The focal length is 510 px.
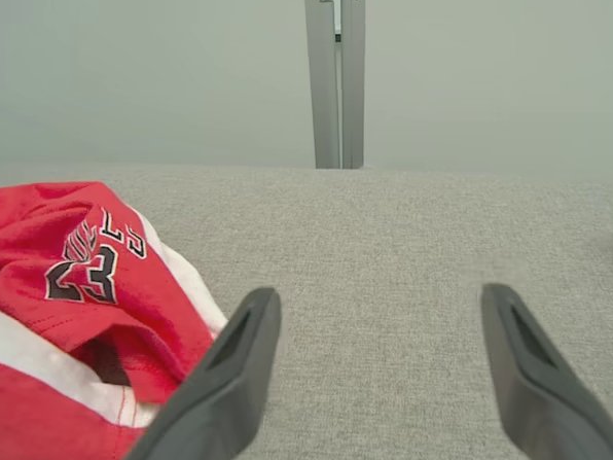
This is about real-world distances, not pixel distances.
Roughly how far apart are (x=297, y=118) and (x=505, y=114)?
11.57 inches

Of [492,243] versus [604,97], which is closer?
[492,243]

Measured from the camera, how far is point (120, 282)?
0.747 feet

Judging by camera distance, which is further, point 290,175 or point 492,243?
point 290,175

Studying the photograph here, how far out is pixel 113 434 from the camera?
19.4 centimetres

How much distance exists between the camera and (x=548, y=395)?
73 mm

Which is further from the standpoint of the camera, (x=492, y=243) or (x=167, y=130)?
(x=167, y=130)

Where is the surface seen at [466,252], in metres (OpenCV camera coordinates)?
(0.102, 0.014, 0.317)

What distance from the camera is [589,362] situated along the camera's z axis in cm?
23.2

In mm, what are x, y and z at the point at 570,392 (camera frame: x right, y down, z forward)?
(40, 25, 72)

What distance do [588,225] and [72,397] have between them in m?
0.333

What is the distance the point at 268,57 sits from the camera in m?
0.711

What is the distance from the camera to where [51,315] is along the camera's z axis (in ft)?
0.724

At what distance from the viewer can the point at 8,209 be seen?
0.310 m

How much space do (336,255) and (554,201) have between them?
191mm

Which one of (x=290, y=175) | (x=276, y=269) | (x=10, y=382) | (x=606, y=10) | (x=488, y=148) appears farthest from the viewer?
(x=488, y=148)

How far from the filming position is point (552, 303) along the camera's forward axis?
0.271 meters

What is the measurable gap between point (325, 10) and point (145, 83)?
27.7cm

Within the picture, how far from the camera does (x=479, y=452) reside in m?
0.197

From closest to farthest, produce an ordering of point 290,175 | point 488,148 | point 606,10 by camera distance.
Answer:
point 290,175 < point 606,10 < point 488,148

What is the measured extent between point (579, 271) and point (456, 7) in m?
0.463

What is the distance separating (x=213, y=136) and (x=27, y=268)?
0.563 m

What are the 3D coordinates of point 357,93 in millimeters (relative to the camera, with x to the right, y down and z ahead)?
(72, -192, 722)
